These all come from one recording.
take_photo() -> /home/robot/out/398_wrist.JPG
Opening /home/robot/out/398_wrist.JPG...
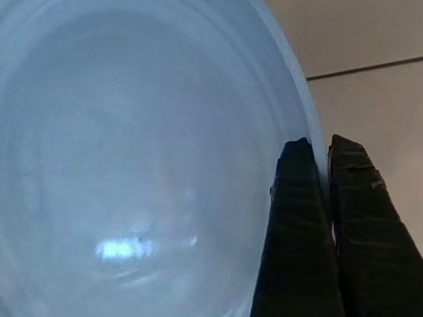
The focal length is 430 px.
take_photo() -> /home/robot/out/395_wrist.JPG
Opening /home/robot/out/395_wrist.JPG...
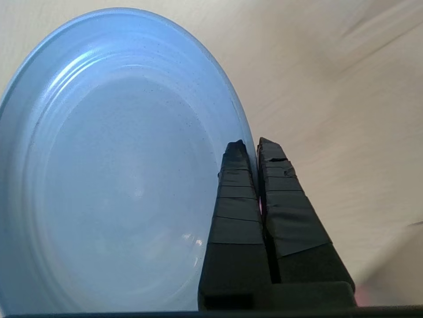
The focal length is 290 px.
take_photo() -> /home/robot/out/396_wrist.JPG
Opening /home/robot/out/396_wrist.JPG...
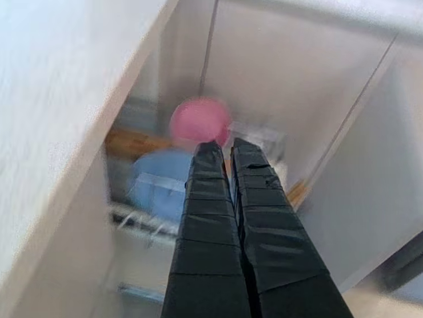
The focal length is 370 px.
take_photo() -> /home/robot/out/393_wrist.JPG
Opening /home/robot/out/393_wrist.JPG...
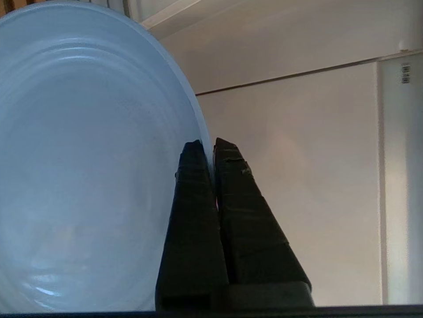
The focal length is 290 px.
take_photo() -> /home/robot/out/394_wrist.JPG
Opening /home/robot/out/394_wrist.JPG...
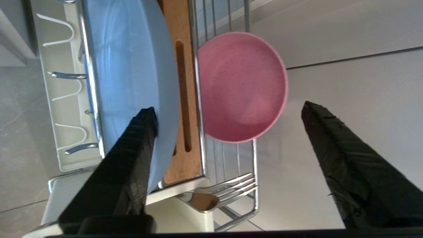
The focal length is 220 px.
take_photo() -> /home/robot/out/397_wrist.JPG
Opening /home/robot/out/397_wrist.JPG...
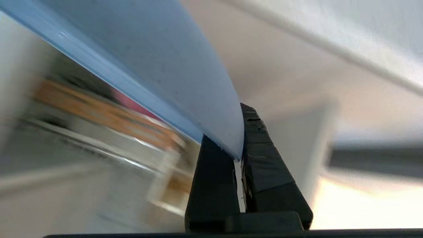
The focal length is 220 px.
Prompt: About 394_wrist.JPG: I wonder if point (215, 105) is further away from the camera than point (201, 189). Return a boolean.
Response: True

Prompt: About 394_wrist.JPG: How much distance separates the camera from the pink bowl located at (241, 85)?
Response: Roughly 10.8 in.

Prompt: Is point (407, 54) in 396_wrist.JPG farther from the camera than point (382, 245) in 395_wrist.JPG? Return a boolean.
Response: True

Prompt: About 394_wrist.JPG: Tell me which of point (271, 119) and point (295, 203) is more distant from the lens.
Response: Point (295, 203).

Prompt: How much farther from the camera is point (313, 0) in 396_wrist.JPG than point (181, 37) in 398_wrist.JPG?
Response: 17.5 in.

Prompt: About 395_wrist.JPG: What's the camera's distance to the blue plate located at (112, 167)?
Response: Roughly 7.4 in.

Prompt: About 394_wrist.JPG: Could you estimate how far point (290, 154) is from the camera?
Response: Roughly 14.1 in.

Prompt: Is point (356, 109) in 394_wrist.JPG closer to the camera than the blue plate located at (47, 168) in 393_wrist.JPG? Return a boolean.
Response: False

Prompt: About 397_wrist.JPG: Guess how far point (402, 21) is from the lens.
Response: Roughly 11.1 in.

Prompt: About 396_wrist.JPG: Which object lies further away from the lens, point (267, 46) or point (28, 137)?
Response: Point (267, 46).

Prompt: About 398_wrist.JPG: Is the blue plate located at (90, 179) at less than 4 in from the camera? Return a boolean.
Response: False

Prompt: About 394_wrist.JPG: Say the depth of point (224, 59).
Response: Roughly 10.7 in.

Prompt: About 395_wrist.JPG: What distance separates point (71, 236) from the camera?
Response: Roughly 7.7 in.

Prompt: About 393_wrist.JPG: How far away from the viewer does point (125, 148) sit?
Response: Roughly 6.7 in.

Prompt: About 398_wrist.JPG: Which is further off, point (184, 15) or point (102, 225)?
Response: Point (102, 225).

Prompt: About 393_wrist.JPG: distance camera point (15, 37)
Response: Roughly 6.7 in.

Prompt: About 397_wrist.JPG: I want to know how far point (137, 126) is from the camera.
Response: Roughly 19.6 in.

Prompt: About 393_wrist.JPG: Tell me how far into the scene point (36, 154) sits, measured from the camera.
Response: Roughly 7.2 in.

